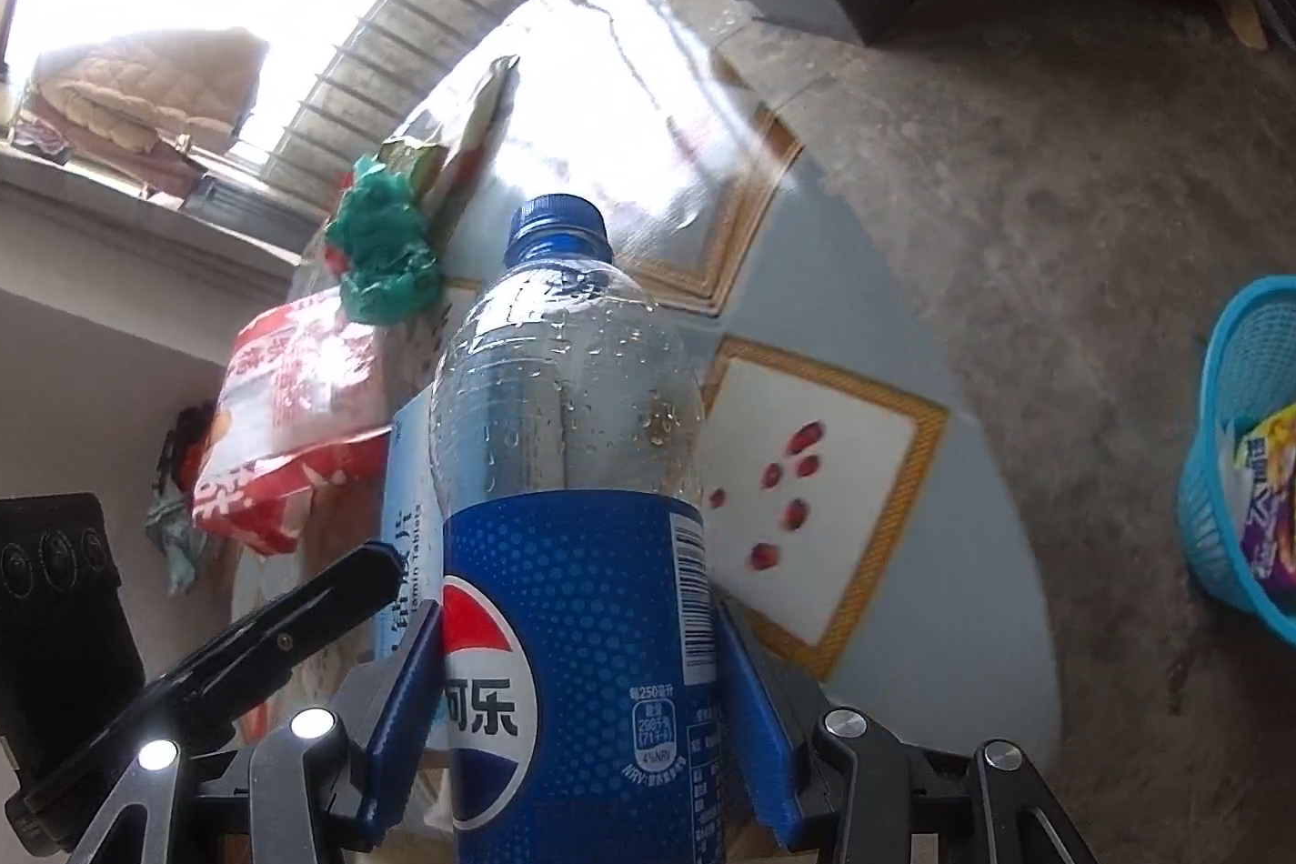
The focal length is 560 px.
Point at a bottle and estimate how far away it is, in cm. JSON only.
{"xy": [581, 773], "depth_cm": 8.3}
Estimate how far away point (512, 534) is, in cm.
9.9
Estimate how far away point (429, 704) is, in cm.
9.8
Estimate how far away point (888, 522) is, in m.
0.107
